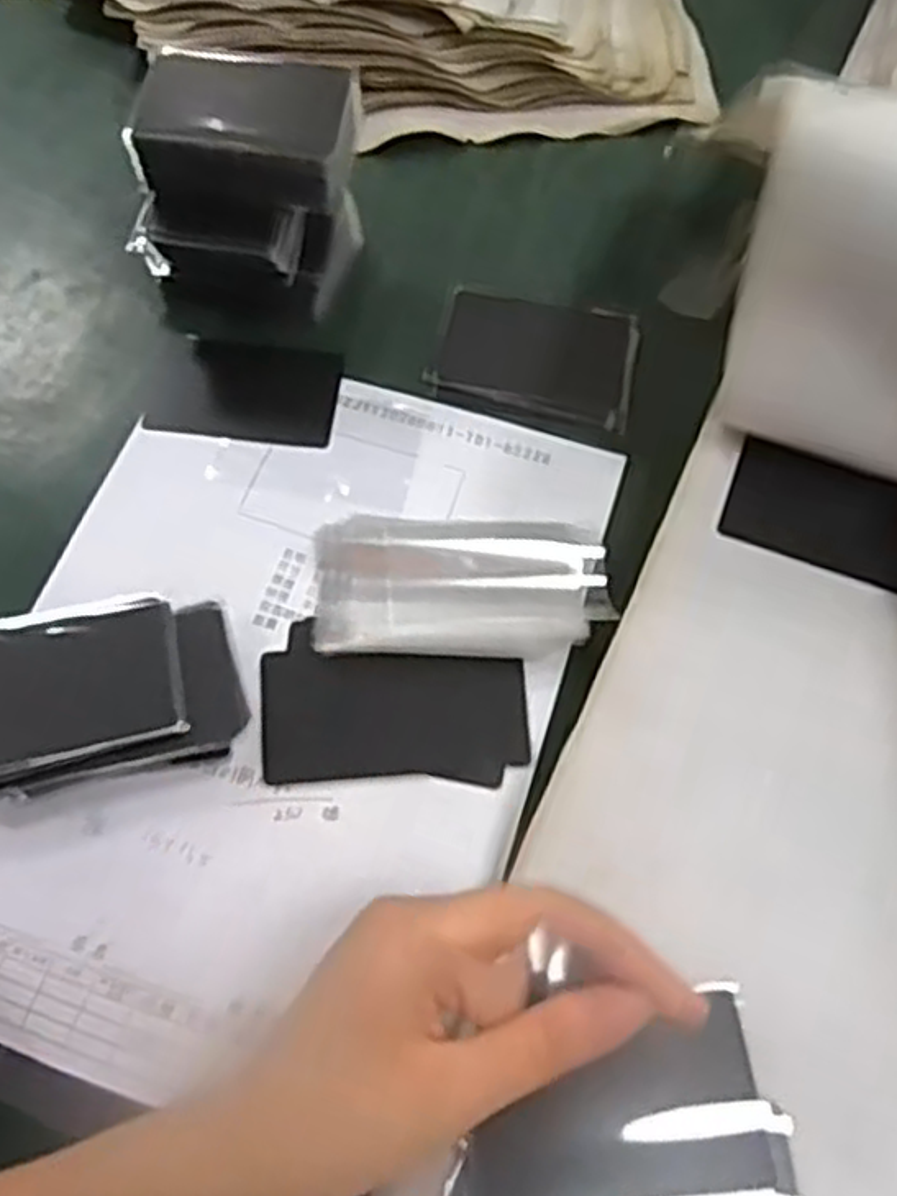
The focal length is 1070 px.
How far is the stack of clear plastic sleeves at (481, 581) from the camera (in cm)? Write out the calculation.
Edges: (315, 585), (608, 593)
Actual size ≈ 11.9 cm
Size in pixels = sqrt((608 - 315)^2 + (593 - 585)^2) = 293 px
Depth = focal length * actual size / size in pixels = 1070 * 11.9 / 293 = 43.5 cm
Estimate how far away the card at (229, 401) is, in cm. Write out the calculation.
Edges: (156, 381), (338, 404)
Actual size ≈ 8.4 cm
Size in pixels = sqrt((338 - 156)^2 + (404 - 381)^2) = 183 px
Depth = focal length * actual size / size in pixels = 1070 * 8.4 / 183 = 49.1 cm
